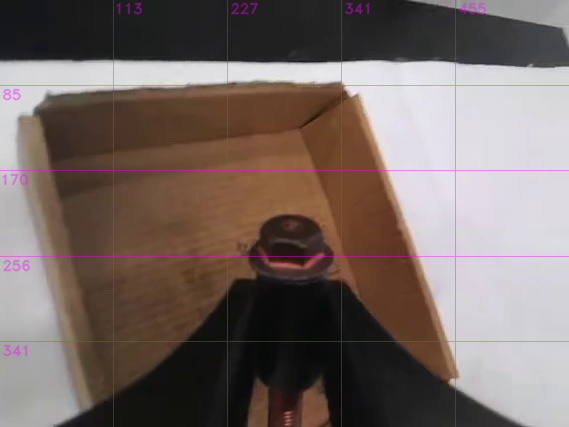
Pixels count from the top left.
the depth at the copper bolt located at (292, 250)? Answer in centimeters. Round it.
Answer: 9
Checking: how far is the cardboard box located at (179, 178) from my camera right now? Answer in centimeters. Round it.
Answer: 21
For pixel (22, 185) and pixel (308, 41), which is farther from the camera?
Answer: pixel (308, 41)
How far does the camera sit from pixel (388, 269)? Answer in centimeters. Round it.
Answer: 22
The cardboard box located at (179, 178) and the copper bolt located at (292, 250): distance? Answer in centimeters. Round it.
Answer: 13
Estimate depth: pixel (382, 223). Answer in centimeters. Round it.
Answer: 22
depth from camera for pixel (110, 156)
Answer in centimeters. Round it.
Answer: 19
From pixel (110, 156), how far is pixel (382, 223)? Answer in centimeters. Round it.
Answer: 13
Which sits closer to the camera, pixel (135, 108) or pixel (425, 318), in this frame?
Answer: pixel (135, 108)
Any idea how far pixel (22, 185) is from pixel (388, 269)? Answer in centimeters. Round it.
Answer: 17
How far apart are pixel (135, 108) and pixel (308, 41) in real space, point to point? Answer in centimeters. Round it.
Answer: 15
